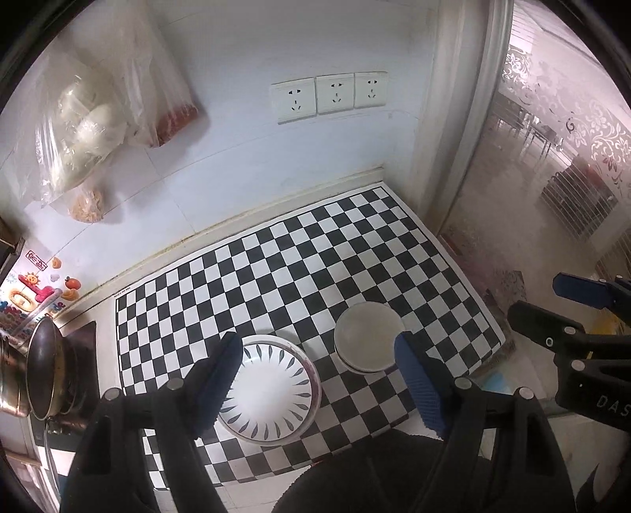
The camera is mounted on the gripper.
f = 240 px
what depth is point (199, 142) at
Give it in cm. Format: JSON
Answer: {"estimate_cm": 39.7}
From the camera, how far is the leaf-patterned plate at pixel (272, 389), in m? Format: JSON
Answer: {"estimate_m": 0.398}
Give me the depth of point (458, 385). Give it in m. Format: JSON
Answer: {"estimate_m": 0.072}
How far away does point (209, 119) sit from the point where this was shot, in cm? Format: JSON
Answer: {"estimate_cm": 36.7}
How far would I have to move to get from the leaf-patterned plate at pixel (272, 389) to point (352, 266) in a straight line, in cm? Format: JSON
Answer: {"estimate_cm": 31.0}
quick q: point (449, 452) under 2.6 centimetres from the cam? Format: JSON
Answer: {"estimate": false}
